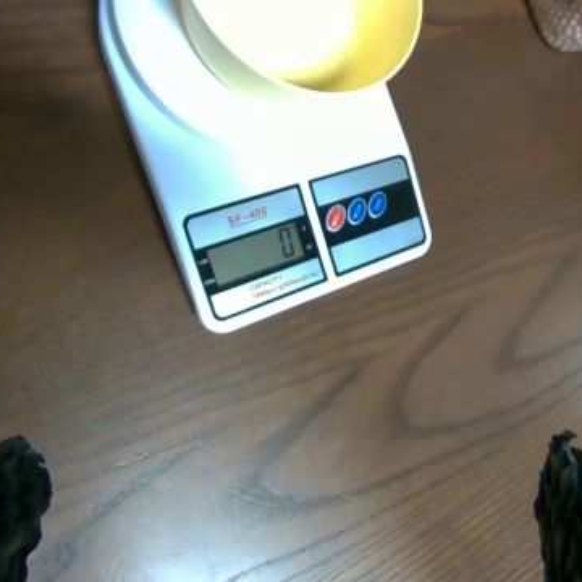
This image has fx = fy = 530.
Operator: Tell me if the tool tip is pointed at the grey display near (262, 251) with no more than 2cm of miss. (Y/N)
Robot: N
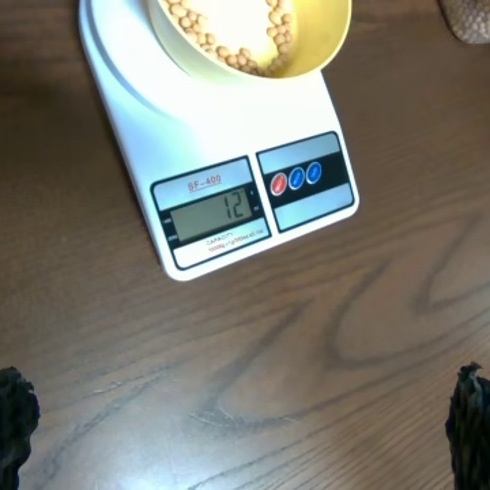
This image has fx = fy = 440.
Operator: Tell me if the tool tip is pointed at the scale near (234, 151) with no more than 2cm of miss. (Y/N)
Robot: Y
